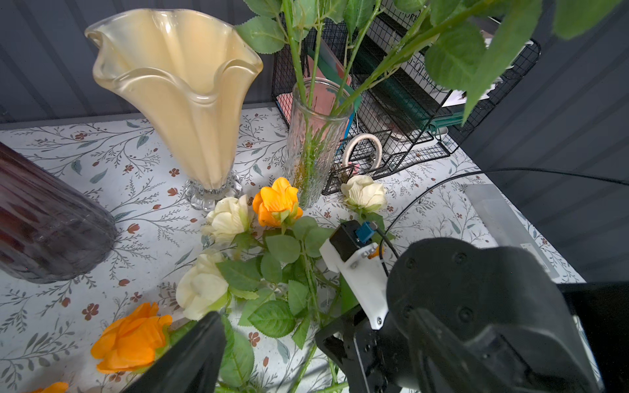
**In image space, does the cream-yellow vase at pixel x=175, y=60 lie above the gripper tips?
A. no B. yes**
B

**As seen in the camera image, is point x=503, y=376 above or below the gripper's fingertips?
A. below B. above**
A

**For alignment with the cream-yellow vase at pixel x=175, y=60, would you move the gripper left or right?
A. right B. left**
B

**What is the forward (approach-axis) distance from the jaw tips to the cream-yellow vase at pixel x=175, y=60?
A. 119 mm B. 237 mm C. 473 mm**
B

